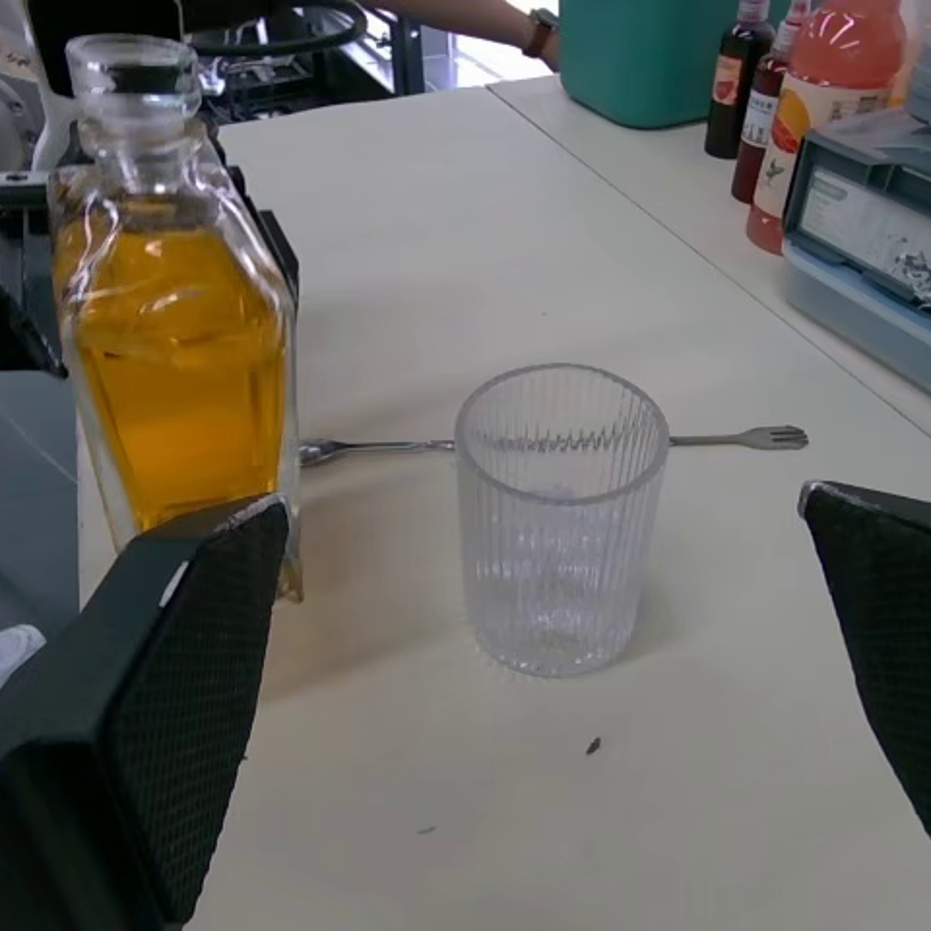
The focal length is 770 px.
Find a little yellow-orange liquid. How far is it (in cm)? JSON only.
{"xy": [179, 340], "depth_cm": 19.0}
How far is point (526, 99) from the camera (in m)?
0.720
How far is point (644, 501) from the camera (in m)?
0.227
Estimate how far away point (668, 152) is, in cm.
62.1
